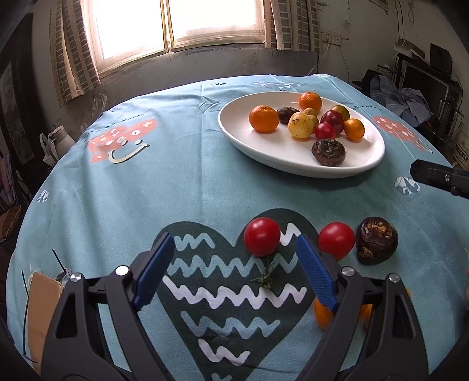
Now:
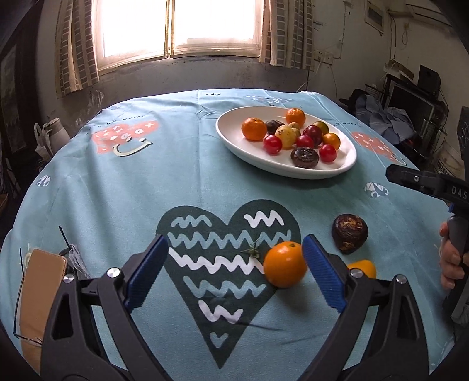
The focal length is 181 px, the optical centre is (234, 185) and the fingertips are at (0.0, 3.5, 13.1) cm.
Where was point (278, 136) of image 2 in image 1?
[292, 125]
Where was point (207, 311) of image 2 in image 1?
[208, 351]
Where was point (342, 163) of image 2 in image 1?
[370, 156]
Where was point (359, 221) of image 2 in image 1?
[388, 226]
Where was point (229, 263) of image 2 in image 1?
[235, 296]
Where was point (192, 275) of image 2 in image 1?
[191, 310]
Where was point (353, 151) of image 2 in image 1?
[380, 139]
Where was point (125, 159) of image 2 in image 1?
[119, 167]
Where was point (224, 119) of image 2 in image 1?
[228, 109]
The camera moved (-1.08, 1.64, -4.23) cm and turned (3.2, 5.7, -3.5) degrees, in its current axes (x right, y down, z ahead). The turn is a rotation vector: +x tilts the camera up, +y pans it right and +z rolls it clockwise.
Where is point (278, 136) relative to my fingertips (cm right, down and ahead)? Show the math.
Same point in image 1: (292, 125)
Lens distortion: small
Corrected for the turn = (292, 125) rotated by (-3.2, -5.7, 3.5) degrees = (275, 140)
Disparity in y = 140 - 136 = 4 px, too small to triangulate
Depth by eye: about 27.6 cm
Right of the camera: about 7.0 cm
Down from the camera: about -7.9 cm
Offset = (right, down, depth) - fingertips = (7.0, -7.9, 27.6) - (0.0, 3.5, 13.1) = (7.0, -11.4, 14.5) cm
Is that point where the fingertips would close? no
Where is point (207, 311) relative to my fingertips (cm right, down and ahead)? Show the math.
Same point in image 1: (208, 351)
Lens distortion: too large to triangulate
Depth by eye: about 11.4 cm
Right of the camera: about -2.1 cm
Down from the camera: about 9.7 cm
Offset = (right, down, depth) - fingertips = (-2.1, 9.7, 11.4) - (0.0, 3.5, 13.1) = (-2.1, 6.2, -1.7) cm
Is that point where the fingertips would close? no
